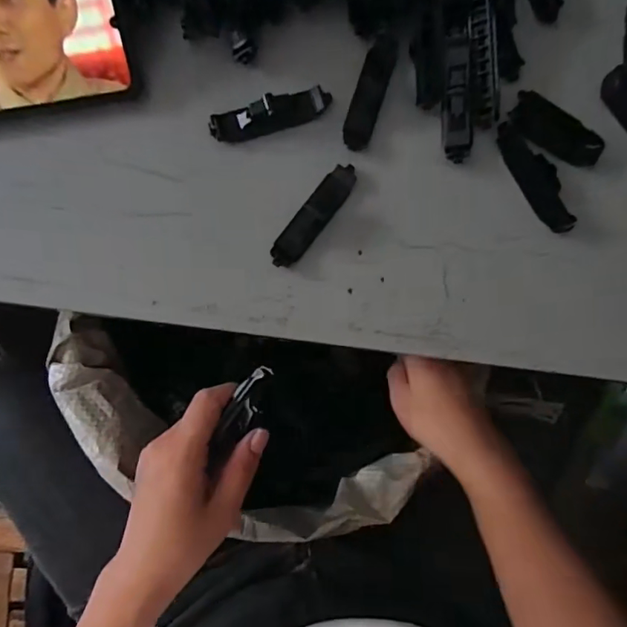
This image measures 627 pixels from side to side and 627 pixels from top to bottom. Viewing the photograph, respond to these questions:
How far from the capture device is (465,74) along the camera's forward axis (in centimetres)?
35.4

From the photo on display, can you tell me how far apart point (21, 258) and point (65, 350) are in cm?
10.0

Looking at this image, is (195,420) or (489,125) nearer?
(195,420)

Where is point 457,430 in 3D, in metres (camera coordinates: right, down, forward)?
(0.102, 0.084, 0.360)

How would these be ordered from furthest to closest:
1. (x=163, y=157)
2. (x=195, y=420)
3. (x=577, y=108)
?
(x=577, y=108)
(x=163, y=157)
(x=195, y=420)

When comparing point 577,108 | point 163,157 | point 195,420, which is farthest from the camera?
point 577,108

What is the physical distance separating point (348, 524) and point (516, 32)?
36.5 centimetres

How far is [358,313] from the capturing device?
0.340 metres

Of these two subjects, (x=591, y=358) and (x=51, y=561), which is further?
(x=51, y=561)

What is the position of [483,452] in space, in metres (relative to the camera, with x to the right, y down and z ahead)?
(0.118, 0.098, 0.352)

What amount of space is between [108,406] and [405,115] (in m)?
0.305

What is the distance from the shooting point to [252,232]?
33.7 centimetres

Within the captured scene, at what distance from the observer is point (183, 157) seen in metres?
0.334

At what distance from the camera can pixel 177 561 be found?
0.904 ft

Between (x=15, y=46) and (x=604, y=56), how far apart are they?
1.251 feet

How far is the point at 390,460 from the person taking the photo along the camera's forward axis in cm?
43.0

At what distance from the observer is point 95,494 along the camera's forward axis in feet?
1.377

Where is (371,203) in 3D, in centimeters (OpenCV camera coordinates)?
(3.8, -7.2, 35.1)

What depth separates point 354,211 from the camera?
349mm

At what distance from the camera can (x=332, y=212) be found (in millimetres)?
342

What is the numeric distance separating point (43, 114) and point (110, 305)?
4.86 inches

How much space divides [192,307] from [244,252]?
0.050m

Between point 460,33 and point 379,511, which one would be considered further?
point 379,511
